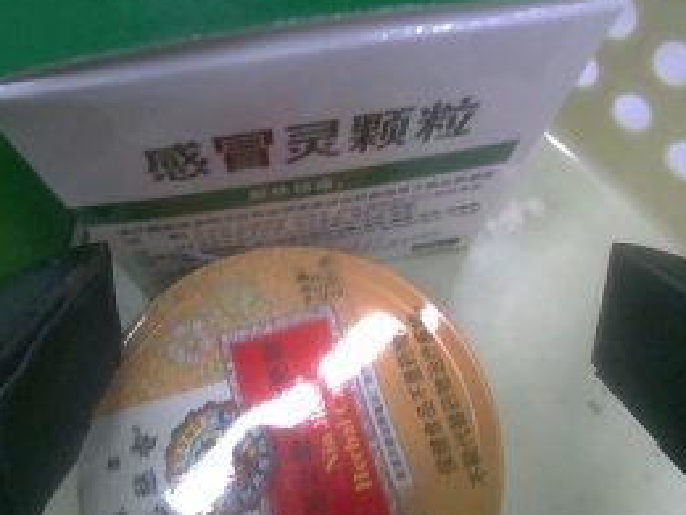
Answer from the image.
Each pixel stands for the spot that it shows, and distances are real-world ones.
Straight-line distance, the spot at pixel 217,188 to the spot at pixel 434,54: 1.5 inches.
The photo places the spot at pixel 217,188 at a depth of 3.4 inches.
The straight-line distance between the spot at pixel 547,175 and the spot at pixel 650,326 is 2.7 inches.
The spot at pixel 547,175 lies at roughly 5.7 inches from the camera.
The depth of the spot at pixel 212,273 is 4.1 inches.
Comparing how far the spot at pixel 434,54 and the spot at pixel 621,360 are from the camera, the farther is the spot at pixel 621,360.
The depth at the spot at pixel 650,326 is 3.3 inches.
